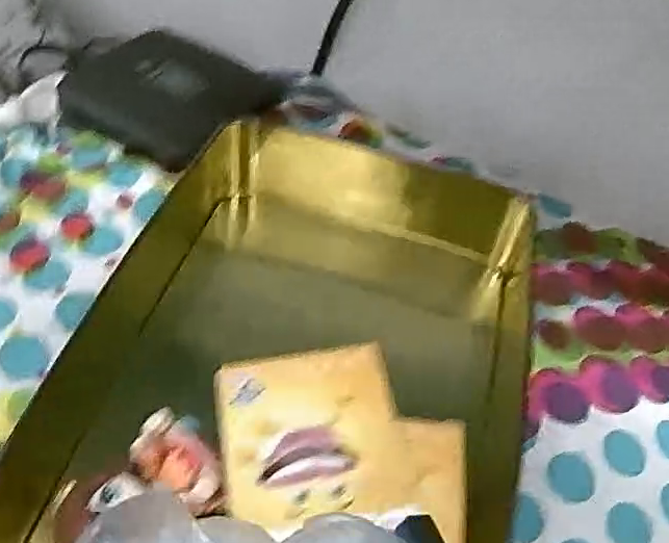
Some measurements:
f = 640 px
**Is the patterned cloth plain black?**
No, it's white with colourful dots.

**Now find how far the open gold tin box seen at (366, 201) is from point (596, 516).**
18.4 centimetres

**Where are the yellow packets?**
The yellow packets are in the gold tin.

**Is the open gold tin box seen at (366, 201) nearer the camera than point (329, 101), or is it the reverse?**
The open gold tin box seen at (366, 201)

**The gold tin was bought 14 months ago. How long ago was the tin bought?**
14 months ago

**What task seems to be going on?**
Putting in or taking out packets

**Which one is farther, camera-wise: point (276, 422) or point (128, 144)?**
Point (128, 144)

